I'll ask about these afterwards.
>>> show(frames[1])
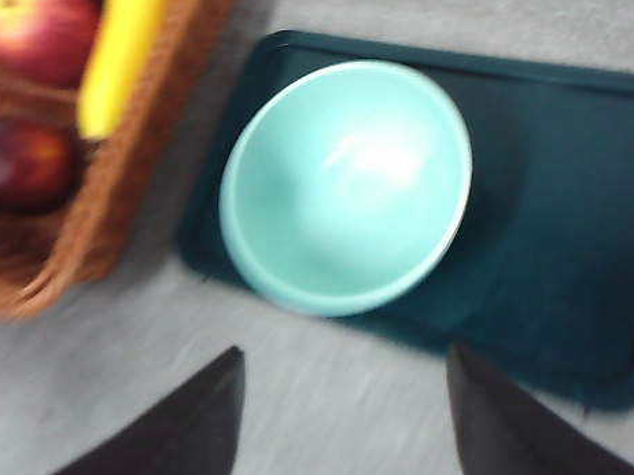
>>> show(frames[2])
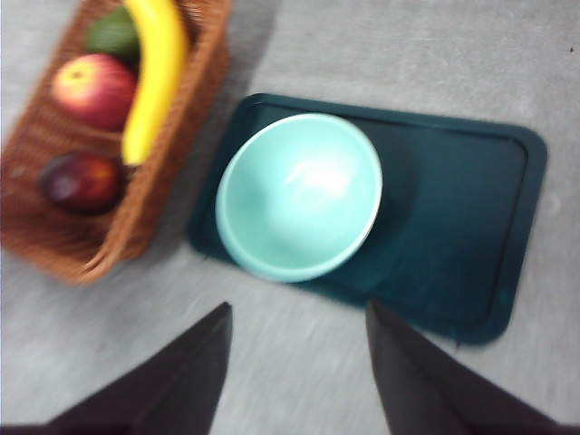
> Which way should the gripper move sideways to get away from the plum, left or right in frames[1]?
right
